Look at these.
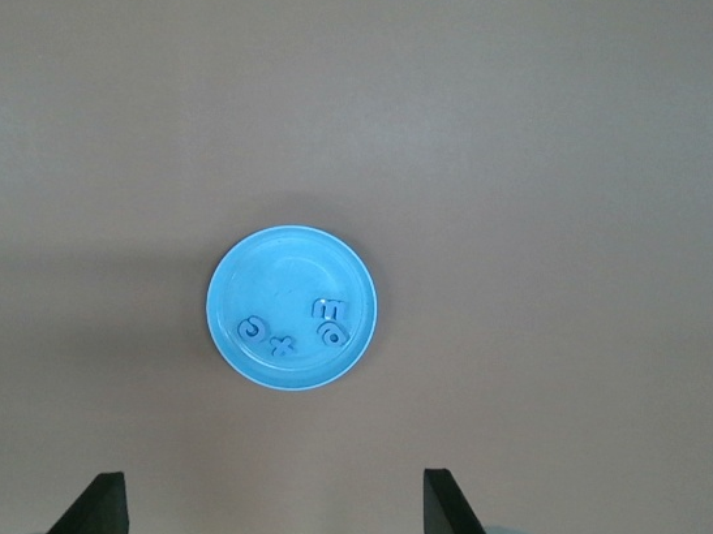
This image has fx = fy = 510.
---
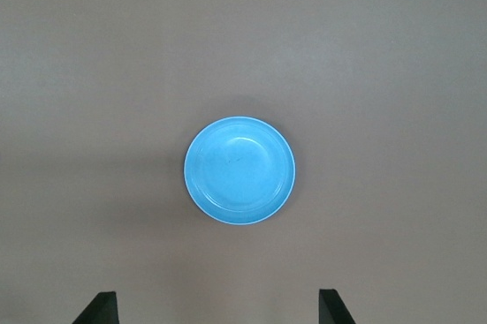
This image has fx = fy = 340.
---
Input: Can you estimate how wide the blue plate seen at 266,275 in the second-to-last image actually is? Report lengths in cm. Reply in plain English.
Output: The estimated width of the blue plate seen at 266,275 in the second-to-last image is 19.7 centimetres.
